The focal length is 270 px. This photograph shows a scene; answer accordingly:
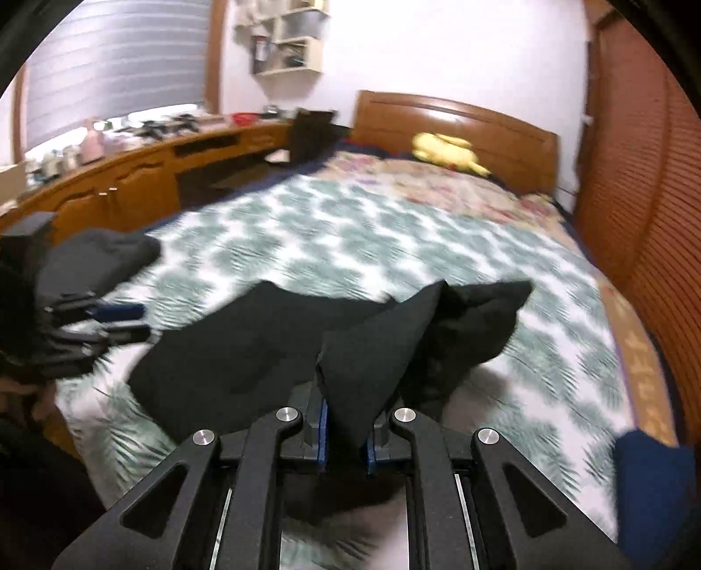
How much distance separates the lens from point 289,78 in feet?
5.768

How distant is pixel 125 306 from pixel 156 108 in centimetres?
178.7

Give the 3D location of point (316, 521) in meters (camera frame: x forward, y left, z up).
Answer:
(0.176, 0.028, -0.215)

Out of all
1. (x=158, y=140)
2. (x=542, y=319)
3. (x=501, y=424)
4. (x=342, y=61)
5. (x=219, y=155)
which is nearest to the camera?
(x=501, y=424)

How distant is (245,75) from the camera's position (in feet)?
5.159

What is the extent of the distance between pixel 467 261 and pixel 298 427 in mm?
625

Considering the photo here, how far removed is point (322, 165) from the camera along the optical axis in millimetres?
1387

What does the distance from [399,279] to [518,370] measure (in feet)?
0.948

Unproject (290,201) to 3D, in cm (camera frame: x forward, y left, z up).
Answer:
(87.0, 19.9, 28.3)

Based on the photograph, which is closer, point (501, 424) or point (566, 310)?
point (501, 424)

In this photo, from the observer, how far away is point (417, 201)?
103.0cm

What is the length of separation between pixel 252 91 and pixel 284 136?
0.591 metres

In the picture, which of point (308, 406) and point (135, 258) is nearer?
point (308, 406)

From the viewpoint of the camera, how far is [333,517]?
0.180 metres

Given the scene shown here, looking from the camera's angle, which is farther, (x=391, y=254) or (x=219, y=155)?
(x=219, y=155)

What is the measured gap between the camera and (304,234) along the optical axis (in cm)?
66.6

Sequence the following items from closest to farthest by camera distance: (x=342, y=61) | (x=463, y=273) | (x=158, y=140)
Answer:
(x=463, y=273)
(x=158, y=140)
(x=342, y=61)

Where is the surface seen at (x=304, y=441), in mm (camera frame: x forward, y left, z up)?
(67, 13, -44)

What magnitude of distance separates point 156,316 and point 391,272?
1.511ft

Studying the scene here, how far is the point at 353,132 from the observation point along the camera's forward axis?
5.713 ft

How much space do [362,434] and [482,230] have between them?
0.875 meters

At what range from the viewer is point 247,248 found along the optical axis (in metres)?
0.586

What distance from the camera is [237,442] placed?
0.206 ft
